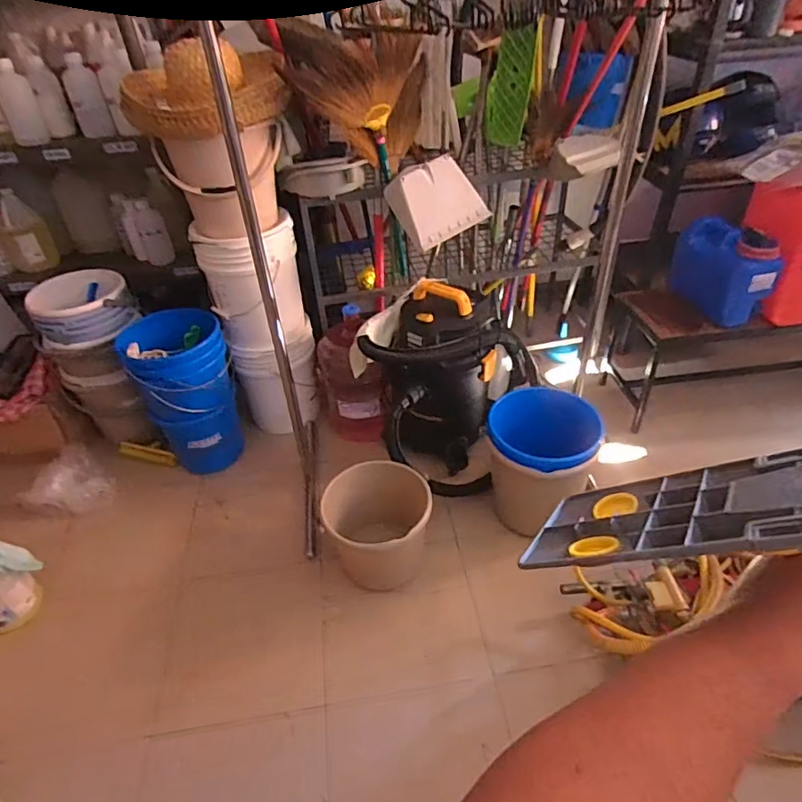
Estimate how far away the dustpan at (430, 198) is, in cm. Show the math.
Endpoints: (408, 166), (453, 238)
Real span ≈ 25.3 cm
Apparent span = √((453 − 408)² + (238 − 166)²) = 85 px
Focal length ≈ 530 px
Distance from the camera = focal length × real span / apparent span = 530 × 25.3 / 85 = 157.8 cm
